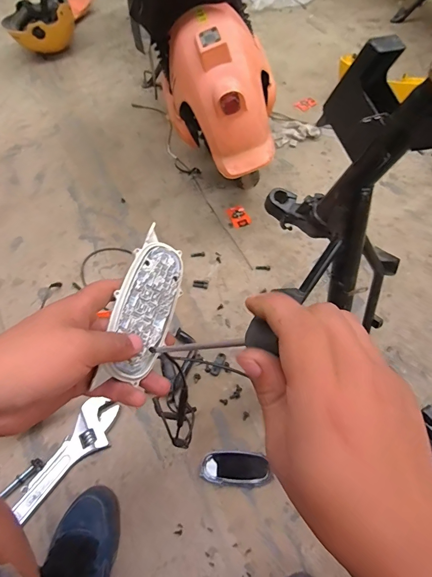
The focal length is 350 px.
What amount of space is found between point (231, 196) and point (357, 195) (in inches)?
22.89

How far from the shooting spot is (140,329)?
295mm

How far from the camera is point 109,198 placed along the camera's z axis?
3.373 feet

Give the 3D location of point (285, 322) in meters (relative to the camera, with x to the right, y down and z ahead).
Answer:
(0.034, 0.017, 0.168)

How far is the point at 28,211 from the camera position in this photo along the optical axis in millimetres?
978

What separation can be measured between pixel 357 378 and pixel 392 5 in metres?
2.11

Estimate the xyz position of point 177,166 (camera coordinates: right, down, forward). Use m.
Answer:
(-0.118, -0.377, 1.069)

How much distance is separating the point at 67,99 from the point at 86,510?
1.32m

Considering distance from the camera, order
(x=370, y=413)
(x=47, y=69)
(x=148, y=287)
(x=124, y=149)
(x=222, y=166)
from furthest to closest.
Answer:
(x=47, y=69) → (x=124, y=149) → (x=222, y=166) → (x=148, y=287) → (x=370, y=413)

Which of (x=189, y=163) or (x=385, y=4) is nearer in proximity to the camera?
(x=189, y=163)

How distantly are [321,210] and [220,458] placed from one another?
486 millimetres

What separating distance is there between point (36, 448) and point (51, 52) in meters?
1.46

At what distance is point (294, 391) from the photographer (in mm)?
163

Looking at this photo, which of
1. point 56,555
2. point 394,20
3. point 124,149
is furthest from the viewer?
point 394,20

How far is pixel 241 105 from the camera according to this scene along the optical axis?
68.2 centimetres

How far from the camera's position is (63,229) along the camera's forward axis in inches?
37.61

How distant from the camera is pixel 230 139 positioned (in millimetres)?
727

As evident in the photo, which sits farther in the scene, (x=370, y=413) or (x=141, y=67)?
(x=141, y=67)

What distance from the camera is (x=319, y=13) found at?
5.248 feet

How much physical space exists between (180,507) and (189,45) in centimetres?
88.1

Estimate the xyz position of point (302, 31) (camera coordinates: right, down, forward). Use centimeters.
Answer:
(38.7, -115.7, 155.4)

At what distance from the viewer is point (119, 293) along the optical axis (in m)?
0.30

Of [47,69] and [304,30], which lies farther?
[304,30]
